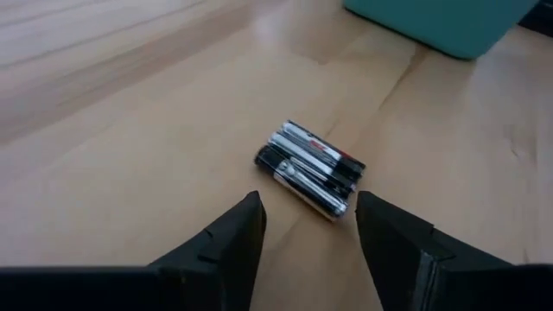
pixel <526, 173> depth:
136 millimeters.
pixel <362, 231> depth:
97 millimeters.
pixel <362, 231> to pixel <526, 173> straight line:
103 millimeters.
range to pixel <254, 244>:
87 millimeters.
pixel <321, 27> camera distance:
206 millimeters.
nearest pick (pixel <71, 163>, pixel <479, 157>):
Pixel <71, 163>.
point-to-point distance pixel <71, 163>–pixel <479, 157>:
181 millimeters.
